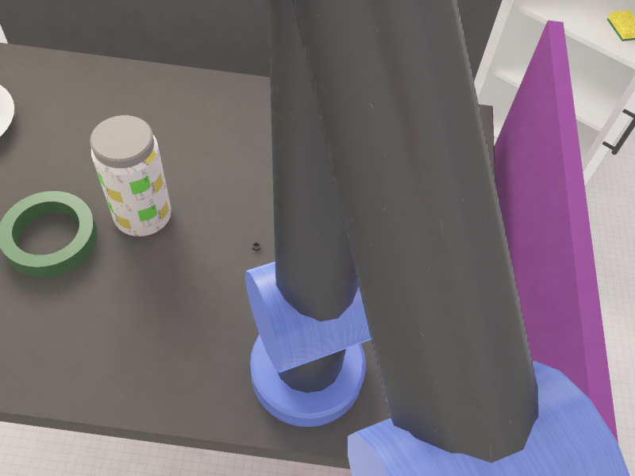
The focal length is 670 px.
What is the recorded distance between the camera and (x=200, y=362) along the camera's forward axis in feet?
2.39

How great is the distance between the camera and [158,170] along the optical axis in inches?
29.16

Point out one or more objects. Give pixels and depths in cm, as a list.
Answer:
- jar (131, 174): 70.8 cm

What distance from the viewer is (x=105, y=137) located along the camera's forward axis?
70.5cm

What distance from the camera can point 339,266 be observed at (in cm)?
48.8

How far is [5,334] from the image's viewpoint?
2.401 ft

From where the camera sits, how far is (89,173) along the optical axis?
858 mm

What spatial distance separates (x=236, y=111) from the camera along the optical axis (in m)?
0.93

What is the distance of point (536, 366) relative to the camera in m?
0.33

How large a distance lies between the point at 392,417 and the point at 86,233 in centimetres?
56.9

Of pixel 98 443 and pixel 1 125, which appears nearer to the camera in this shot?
pixel 1 125

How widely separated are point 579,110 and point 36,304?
1.56 metres

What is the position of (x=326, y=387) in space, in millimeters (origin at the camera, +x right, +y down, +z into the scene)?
(9, 153, 684)

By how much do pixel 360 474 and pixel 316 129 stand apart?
0.18 metres

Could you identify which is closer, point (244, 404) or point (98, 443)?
point (244, 404)

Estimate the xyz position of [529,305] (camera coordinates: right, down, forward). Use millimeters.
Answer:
(245, 78, 776)

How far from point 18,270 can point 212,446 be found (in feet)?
1.01

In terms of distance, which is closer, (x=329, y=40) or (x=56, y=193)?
(x=329, y=40)
